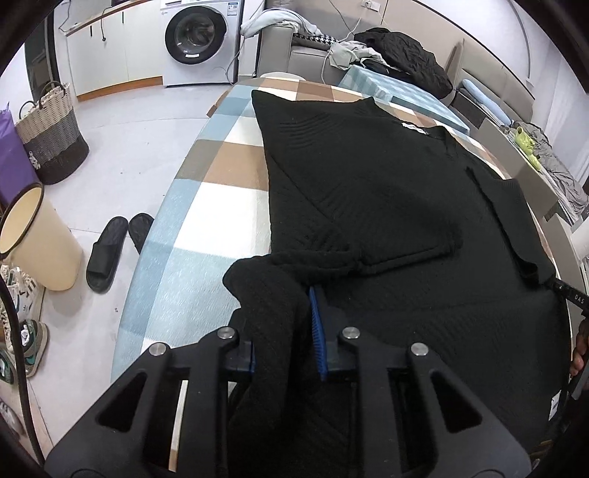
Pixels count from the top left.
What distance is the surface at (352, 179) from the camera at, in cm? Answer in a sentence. From the viewpoint of this photo, the surface at (352, 179) is 22.4 cm away.
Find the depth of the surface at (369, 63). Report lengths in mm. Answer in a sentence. The estimated depth of the surface at (369, 63) from the camera is 1241 mm.
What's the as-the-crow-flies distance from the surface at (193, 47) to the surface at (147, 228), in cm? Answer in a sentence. Taking depth into account, the surface at (193, 47) and the surface at (147, 228) are 170.4 cm apart.
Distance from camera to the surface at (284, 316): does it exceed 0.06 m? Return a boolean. True
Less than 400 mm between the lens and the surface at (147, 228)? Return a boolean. False
